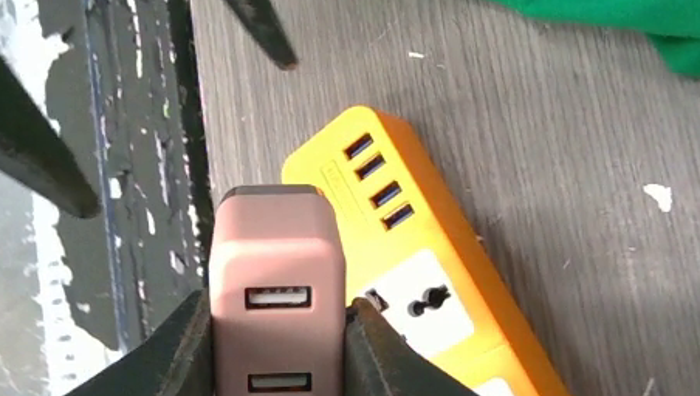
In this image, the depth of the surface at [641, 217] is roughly 9.1in.
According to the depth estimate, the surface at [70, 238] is 14.6in from the camera.
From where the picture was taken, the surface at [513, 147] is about 10.0in away.
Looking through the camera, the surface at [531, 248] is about 9.8in away.
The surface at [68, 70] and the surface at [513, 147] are 10.3in apart.
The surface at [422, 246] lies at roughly 9.3in from the camera.
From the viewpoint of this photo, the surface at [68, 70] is 15.0in away.
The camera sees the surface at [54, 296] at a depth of 14.7in.
